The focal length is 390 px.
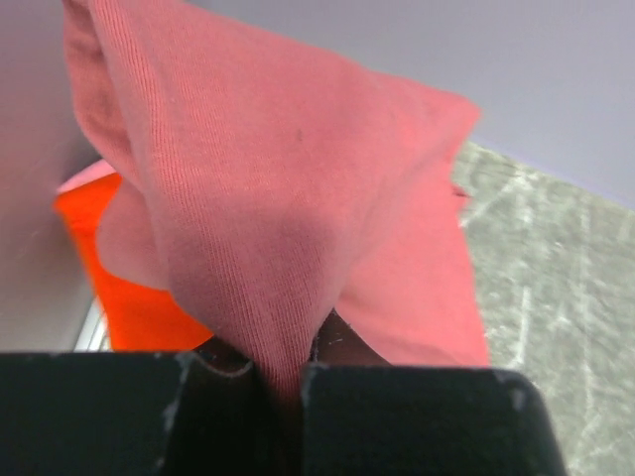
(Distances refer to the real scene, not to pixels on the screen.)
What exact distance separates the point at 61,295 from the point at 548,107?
514mm

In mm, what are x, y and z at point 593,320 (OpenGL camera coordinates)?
(395, -114, -546)

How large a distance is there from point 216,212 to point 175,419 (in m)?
0.063

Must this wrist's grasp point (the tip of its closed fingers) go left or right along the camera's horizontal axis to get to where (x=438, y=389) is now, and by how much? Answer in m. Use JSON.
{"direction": "right", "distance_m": 0.016}

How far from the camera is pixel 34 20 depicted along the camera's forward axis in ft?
0.576

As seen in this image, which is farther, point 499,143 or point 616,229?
point 616,229

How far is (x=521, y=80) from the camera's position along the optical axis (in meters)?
0.396

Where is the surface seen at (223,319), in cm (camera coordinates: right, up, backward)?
(-2.0, -1.8, -8.6)

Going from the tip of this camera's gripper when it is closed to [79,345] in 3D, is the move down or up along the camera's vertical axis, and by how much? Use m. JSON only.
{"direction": "down", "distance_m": 0.087}

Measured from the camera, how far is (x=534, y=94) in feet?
1.347

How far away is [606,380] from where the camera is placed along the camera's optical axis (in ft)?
1.772

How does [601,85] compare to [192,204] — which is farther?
[601,85]

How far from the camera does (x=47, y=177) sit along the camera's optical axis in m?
0.230

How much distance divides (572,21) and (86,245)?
40.1 cm

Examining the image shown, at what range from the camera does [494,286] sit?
510 mm

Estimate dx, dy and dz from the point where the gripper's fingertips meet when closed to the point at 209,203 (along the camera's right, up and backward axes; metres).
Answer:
(-0.019, 0.026, 0.059)

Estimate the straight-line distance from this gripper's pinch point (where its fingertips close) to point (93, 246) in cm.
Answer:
14.3

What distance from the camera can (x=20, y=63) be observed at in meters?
0.176

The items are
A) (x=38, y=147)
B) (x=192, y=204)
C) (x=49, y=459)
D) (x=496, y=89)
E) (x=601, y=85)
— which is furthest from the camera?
(x=496, y=89)

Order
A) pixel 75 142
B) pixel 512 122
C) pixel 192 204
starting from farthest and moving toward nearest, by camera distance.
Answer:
pixel 512 122
pixel 75 142
pixel 192 204

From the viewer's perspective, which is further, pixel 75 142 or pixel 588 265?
pixel 588 265

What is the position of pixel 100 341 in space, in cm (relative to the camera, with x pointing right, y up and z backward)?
(-21.7, -10.2, -38.7)

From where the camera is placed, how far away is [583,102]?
402 millimetres

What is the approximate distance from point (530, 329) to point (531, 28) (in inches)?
14.55

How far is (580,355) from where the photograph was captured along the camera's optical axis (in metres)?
0.533

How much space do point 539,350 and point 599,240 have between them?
0.194 m

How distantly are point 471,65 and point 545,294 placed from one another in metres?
0.326
